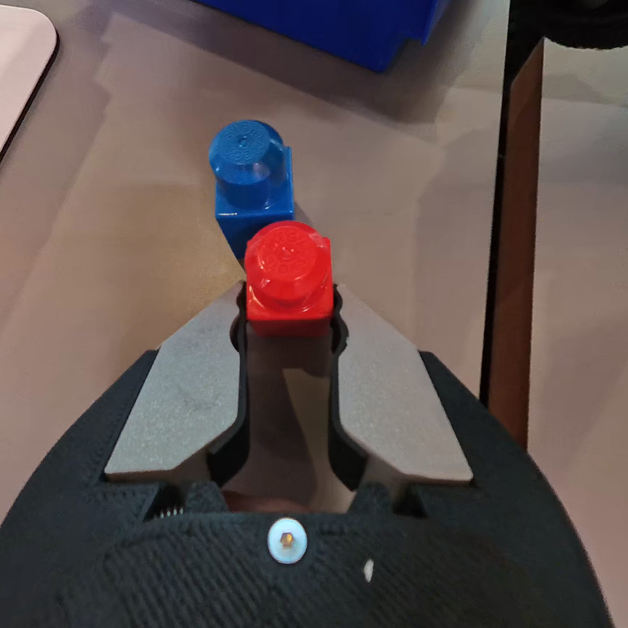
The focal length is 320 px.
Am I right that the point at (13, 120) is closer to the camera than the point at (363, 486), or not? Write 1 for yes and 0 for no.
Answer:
0
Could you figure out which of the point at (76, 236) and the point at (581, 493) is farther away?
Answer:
point at (76, 236)
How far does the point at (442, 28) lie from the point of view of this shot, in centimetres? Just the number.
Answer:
20.2
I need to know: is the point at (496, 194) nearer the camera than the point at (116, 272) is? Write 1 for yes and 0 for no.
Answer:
0
